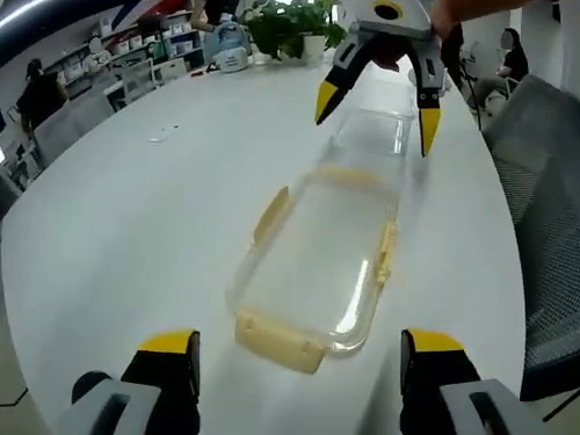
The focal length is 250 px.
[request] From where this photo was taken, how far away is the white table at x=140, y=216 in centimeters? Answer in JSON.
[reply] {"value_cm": 27.0}
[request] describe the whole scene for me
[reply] A wide-angle view along a white table with rounded edges, with clear plastic containers in the middle, the nearest having yellowish clips. Black gripper fingers with yellow tips show at the bottom, and another similar gripper reaches in from the top. The background has a green plant, shelves of items, mesh chairs and a few people.
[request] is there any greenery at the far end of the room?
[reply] Yes, a leafy green plant
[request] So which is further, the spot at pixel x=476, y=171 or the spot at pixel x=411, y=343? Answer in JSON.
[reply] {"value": "spot at pixel x=476, y=171"}
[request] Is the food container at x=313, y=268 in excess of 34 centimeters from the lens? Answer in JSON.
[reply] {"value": false}
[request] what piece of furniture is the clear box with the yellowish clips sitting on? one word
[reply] Table
